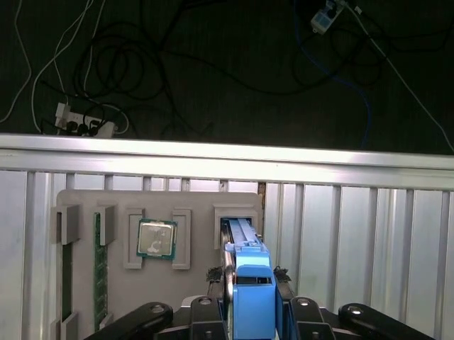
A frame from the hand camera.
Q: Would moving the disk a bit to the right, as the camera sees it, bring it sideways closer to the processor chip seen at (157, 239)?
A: no
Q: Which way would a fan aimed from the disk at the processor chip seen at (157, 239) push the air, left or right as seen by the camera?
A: left
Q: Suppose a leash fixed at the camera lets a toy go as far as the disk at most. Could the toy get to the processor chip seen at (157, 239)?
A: no
